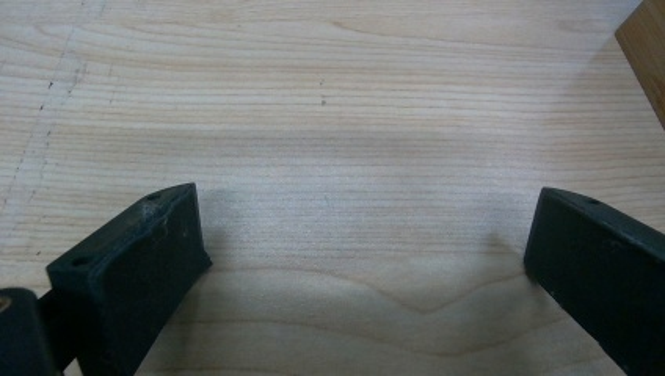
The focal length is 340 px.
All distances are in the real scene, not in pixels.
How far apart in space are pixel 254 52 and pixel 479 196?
0.324 ft

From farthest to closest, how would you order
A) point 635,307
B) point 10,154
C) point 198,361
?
point 10,154 > point 198,361 > point 635,307

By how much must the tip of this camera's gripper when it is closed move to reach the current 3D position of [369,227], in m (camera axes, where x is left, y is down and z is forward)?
(-0.002, 0.005, -0.006)

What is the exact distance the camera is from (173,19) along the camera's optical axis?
14.0cm

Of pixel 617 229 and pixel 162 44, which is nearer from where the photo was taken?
pixel 617 229

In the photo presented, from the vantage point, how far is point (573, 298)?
0.250 feet

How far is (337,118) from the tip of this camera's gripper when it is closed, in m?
0.03

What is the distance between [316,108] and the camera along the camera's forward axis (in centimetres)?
12.3

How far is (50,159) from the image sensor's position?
11.5 centimetres

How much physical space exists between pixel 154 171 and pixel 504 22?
0.15m

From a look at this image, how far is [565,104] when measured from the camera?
0.421 feet

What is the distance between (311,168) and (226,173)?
0.03 m

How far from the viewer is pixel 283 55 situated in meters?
0.13

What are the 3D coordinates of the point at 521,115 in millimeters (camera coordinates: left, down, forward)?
(-70, -27, 126)

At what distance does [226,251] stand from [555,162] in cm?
11.5

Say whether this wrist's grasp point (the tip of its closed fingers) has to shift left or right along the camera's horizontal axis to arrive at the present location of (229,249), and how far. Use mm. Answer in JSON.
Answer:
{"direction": "left", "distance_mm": 41}

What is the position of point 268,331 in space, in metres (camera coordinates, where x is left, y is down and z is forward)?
(0.018, 0.040, 0.096)

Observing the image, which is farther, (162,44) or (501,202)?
(162,44)

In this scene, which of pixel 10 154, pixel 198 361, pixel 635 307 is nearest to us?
pixel 635 307

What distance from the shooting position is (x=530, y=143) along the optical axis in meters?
0.12

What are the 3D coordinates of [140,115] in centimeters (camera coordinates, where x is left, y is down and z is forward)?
(6.9, -2.6, 12.2)

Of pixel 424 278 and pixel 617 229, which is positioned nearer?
pixel 617 229

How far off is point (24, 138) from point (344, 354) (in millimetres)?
130

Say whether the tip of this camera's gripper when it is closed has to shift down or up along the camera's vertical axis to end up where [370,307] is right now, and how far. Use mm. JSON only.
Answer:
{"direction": "down", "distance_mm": 27}

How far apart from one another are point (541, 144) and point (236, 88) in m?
0.11

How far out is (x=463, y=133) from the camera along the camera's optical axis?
0.399ft

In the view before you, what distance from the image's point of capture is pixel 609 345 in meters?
0.07
